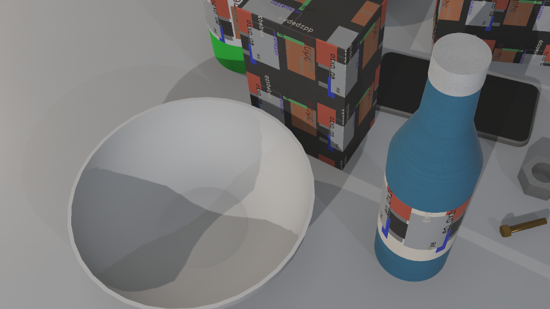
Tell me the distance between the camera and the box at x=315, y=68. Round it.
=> 45 centimeters
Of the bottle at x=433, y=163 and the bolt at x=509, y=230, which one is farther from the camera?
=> the bolt
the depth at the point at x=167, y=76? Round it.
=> 63 centimeters
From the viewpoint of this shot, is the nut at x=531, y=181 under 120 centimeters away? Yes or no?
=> yes
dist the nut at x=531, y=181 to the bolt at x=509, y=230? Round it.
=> 5 centimeters
